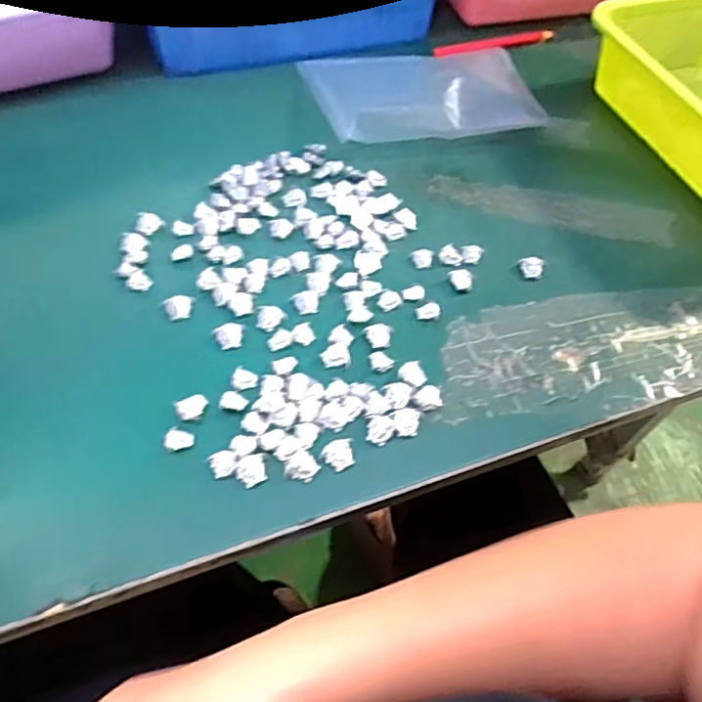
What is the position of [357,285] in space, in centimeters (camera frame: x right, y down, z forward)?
(0.4, -4.5, 41.1)

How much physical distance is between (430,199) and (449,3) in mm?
289

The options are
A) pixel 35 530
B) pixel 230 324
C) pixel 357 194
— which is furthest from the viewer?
pixel 357 194

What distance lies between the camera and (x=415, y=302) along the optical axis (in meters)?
0.410

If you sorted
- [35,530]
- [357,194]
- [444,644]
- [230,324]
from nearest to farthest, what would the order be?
1. [444,644]
2. [35,530]
3. [230,324]
4. [357,194]

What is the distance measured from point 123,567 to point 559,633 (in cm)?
21.1

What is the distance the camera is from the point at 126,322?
38.8 cm

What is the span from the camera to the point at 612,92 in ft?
1.751

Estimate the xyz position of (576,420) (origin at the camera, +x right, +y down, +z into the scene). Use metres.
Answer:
(0.140, 0.043, 0.367)

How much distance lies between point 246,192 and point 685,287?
335 millimetres

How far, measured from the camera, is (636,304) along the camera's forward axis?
424mm

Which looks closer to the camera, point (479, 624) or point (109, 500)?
point (479, 624)

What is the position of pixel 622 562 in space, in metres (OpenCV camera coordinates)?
(0.113, 0.088, 0.247)

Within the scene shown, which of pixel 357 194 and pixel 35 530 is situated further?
pixel 357 194

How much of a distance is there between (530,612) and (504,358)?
0.599ft

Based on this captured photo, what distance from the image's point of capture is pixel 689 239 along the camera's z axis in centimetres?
46.0

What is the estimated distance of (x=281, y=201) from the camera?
18.07 inches

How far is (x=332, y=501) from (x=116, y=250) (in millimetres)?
239

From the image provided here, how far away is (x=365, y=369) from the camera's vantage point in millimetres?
375

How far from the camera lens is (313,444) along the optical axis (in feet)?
1.123

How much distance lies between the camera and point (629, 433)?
1.009 meters

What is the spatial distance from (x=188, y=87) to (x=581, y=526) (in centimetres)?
49.7

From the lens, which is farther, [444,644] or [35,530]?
[35,530]
